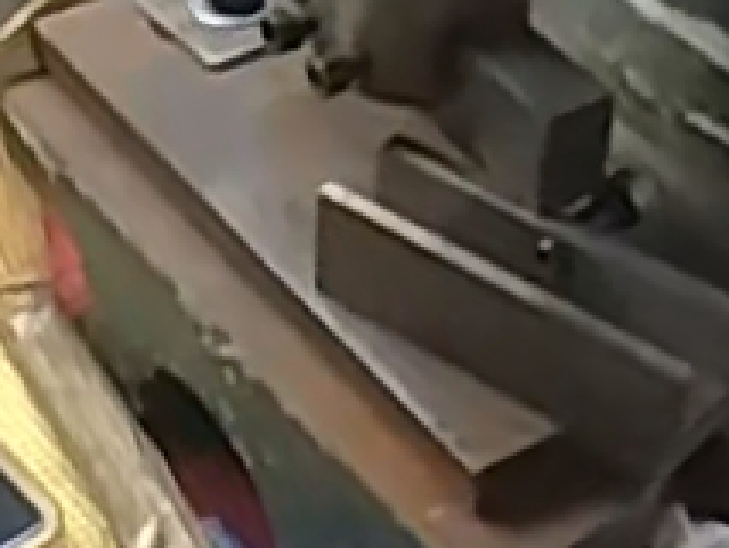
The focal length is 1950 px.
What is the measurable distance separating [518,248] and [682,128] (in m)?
0.097

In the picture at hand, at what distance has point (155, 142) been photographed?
18.83 inches

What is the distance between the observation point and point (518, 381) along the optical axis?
0.414 m

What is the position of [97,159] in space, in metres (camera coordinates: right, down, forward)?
(-0.067, -0.029, 0.487)

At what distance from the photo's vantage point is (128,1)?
0.521 m

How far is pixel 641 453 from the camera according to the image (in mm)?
392

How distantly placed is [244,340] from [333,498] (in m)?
0.043

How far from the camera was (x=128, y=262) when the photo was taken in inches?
18.71

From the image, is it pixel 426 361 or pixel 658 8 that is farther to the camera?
pixel 658 8

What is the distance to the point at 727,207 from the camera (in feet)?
1.590

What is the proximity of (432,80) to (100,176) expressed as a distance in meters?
0.105

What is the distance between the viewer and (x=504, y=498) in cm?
40.0

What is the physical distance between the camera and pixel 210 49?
506 millimetres

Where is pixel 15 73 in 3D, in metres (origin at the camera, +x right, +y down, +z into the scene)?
(-0.094, -0.054, 0.523)

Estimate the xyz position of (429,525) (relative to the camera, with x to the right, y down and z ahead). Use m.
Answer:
(0.013, 0.051, 0.397)

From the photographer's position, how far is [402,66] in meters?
0.421

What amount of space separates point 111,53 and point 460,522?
0.176 meters

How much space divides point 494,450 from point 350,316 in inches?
1.91

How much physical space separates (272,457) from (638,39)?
0.149 metres

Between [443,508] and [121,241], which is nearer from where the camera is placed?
[443,508]
